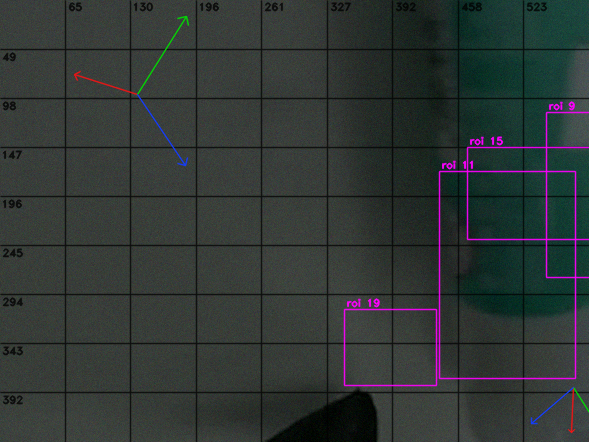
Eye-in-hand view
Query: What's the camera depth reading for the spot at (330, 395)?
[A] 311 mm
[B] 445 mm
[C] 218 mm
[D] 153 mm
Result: [D]
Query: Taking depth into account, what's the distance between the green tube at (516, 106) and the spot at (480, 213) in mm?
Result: 17 mm
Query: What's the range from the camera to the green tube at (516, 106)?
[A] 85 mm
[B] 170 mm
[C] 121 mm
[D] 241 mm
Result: [C]
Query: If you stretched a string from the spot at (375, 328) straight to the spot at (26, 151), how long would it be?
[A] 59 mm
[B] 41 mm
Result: [A]
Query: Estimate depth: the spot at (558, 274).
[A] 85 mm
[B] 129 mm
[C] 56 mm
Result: [B]
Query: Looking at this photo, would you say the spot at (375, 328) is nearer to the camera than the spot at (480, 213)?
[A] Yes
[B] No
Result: [B]
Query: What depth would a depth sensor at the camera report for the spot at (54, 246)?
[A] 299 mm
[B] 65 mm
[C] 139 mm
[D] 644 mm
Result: [C]
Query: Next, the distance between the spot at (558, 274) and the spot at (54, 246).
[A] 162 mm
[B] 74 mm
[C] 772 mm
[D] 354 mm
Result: [B]
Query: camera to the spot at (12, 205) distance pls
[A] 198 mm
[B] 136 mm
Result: [B]
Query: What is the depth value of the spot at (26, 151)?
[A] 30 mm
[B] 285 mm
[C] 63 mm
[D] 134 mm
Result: [D]
